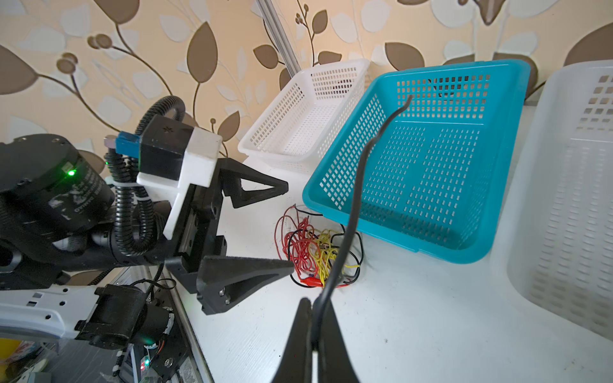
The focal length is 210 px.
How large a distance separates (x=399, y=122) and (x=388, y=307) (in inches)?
15.08

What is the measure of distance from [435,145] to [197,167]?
17.65 inches

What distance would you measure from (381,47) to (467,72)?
0.797ft

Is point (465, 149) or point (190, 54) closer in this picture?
point (465, 149)

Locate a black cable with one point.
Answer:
[361, 166]

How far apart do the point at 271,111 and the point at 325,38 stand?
265 millimetres

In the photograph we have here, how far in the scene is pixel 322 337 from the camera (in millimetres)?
67

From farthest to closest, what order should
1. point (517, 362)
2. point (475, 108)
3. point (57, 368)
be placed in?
point (57, 368) > point (475, 108) > point (517, 362)

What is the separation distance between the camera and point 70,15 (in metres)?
0.447

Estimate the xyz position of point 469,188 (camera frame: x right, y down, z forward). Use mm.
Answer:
(262, 5, 362)

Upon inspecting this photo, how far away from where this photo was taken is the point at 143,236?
0.185 metres

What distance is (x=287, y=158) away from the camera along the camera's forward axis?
45.7 centimetres

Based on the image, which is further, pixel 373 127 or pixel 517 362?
pixel 373 127

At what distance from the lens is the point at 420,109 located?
479 millimetres

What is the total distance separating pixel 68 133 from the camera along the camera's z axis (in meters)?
0.492

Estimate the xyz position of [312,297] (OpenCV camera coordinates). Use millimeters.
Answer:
(-3, 180, 371)

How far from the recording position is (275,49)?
771 millimetres

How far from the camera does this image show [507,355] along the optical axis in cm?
24.2
